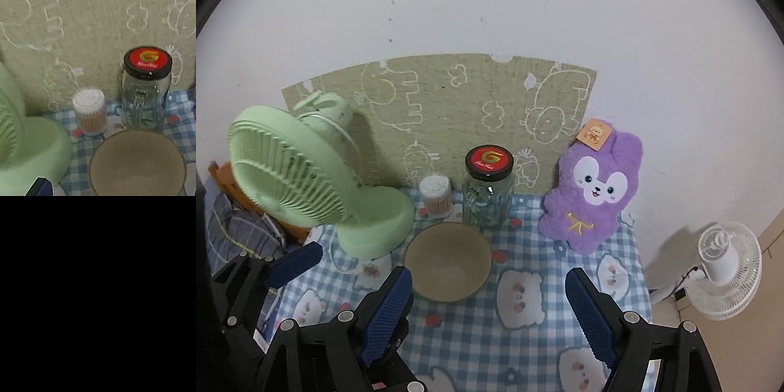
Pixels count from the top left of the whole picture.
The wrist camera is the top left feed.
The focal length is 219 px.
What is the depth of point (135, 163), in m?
0.319
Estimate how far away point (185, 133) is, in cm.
39.0
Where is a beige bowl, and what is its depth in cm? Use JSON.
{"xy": [137, 172], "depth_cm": 31.6}
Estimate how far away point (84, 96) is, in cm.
36.0
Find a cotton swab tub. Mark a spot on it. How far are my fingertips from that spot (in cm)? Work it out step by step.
Where the fingertips would meet: at (122, 179), depth ~ 13.1 cm
Cotton swab tub: at (88, 111), depth ~ 34.5 cm
Ahead = object depth - fingertip depth = 34.5 - 13.1 = 21.4 cm
Right of the fingertips ~ -5.4 cm
Down from the fingertips ~ -5.2 cm
Distance = sqrt(ahead**2 + right**2 + down**2) = sqrt(21.4**2 + (-5.4)**2 + (-5.2)**2) = 22.7 cm
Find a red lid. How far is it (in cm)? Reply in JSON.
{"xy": [148, 60], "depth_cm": 30.5}
